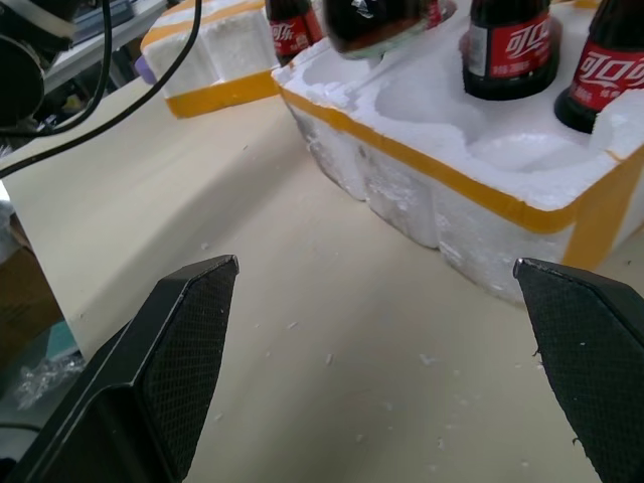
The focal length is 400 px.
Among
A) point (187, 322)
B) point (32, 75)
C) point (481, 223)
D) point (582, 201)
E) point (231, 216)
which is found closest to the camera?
point (187, 322)

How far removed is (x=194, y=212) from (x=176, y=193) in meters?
0.051

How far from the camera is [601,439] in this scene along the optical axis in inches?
2.69

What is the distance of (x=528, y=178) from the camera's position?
17.6 cm

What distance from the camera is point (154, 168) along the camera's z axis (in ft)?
1.617

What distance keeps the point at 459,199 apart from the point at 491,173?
0.075ft

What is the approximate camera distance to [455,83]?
0.285m

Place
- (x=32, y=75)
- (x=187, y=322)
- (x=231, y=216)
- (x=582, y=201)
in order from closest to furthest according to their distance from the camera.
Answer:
(x=187, y=322), (x=582, y=201), (x=32, y=75), (x=231, y=216)

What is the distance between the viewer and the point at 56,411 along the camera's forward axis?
5.4 centimetres

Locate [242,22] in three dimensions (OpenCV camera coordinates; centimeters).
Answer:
(-8.9, -25.7, 46.2)

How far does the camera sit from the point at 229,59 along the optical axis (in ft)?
1.603

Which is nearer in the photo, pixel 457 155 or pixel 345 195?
pixel 457 155

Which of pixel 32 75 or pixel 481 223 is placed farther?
pixel 32 75

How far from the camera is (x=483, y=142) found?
10.17 inches

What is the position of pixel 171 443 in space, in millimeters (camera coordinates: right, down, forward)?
(-24, 33, 64)

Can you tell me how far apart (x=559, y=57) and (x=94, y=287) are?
1.383 feet

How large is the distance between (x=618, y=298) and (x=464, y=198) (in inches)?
5.22

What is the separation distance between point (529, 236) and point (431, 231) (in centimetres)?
8.9

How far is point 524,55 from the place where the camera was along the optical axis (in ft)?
0.808

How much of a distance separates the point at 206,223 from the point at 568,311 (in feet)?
1.140

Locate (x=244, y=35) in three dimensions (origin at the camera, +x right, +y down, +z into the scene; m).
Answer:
(-0.088, -0.245, 0.470)

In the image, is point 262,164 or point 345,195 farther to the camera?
point 262,164

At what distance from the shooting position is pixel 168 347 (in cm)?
6.3
